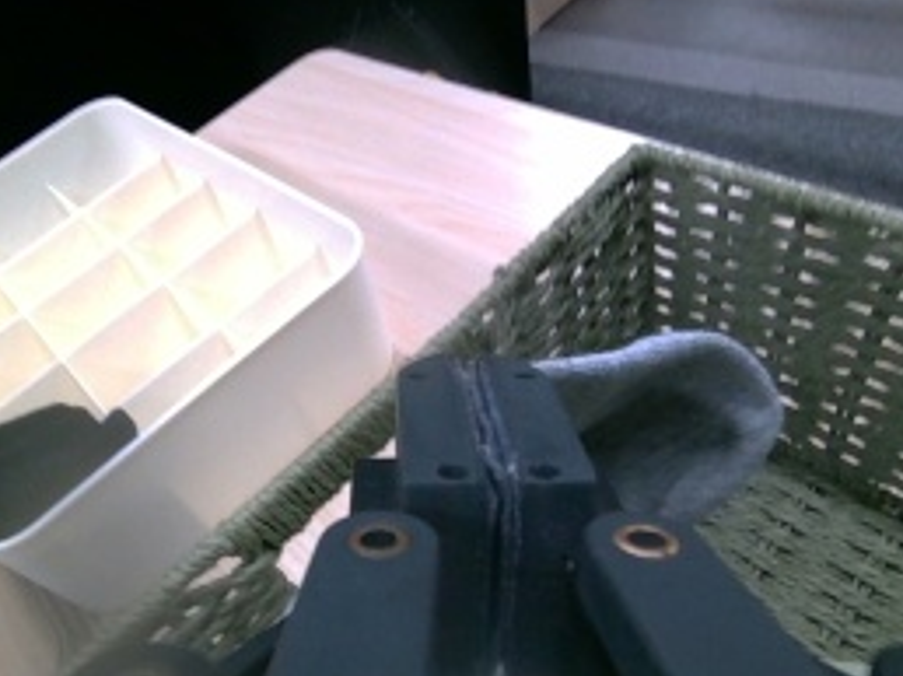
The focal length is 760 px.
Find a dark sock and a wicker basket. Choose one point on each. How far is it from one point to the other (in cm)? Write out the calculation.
Dark sock: pixel (33, 460), depth: about 28.4 cm
Wicker basket: pixel (883, 302), depth: about 21.3 cm
Offset across the image: about 27.9 cm
Depth offset = 28.4 - 21.3 = 7.1 cm
Distance = sqrt(offset across the image^2 + depth offset^2) = sqrt(27.9^2 + 7.1^2) = 28.8 cm
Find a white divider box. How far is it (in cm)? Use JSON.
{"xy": [117, 327], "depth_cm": 38.5}
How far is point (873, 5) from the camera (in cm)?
151.1
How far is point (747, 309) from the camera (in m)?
0.254
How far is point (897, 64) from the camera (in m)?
1.385
